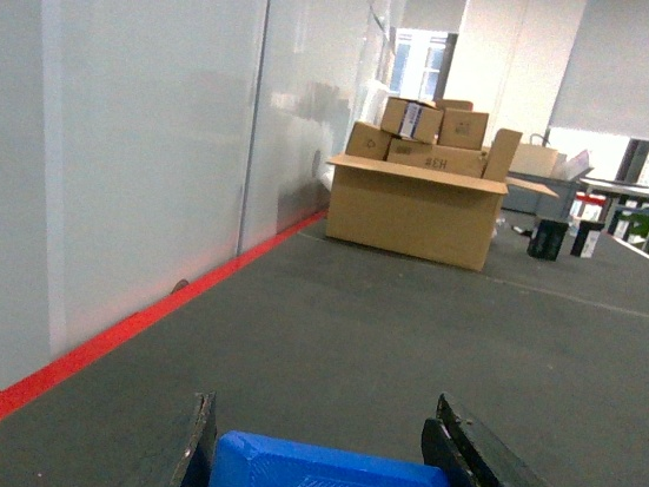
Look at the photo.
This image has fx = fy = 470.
Which way should the gripper drift, left or right, to bump into the cardboard box at pixel (463, 129)? Right
If you stood in front of the camera looking at it, would the cardboard box at pixel (463, 129) be on your left? Yes
